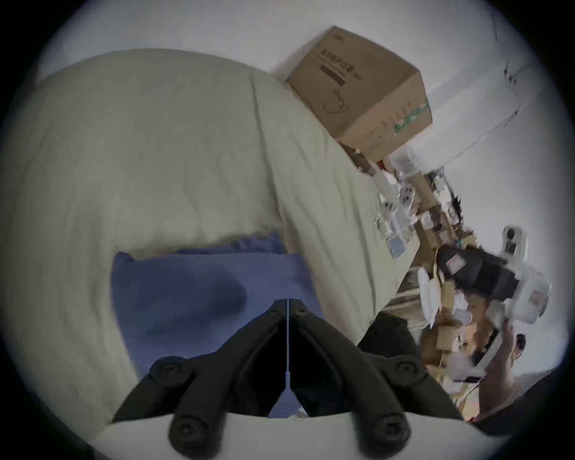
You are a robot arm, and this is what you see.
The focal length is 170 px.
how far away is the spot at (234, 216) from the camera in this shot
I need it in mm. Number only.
218
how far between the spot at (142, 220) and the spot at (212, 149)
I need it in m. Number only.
0.162
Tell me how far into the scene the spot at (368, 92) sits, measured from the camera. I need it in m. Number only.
0.481
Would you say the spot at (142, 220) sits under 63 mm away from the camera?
No.
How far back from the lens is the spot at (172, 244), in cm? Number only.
15.8
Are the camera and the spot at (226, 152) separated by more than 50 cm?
No.
